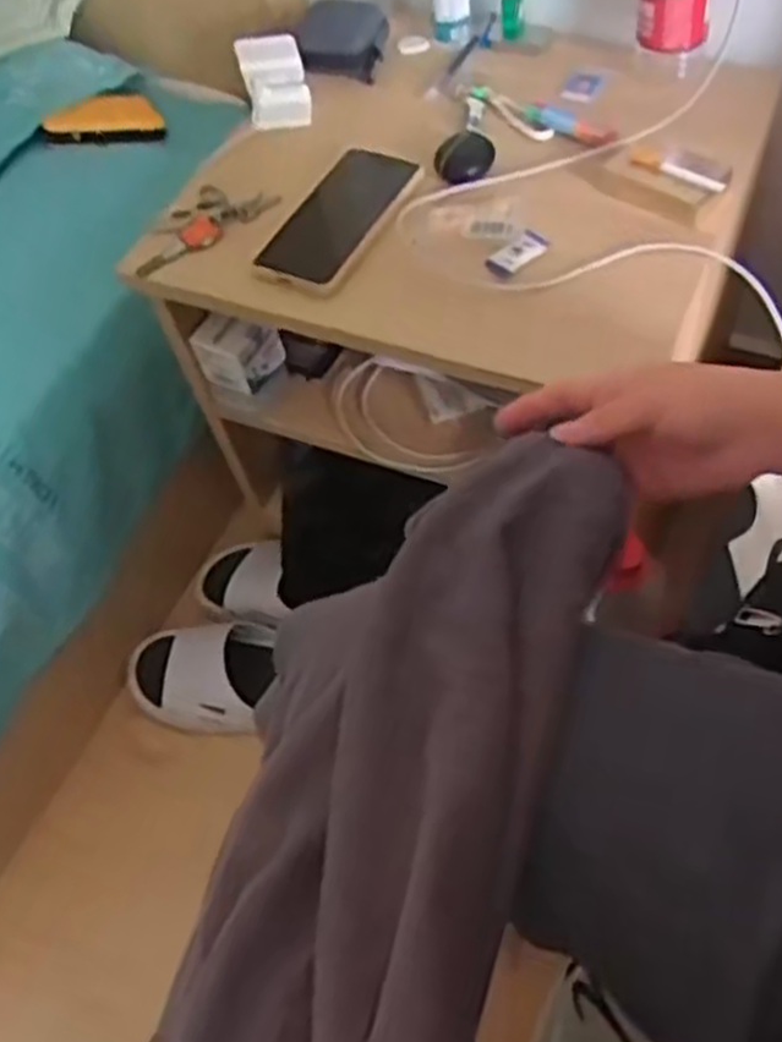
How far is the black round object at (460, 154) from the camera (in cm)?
80.1
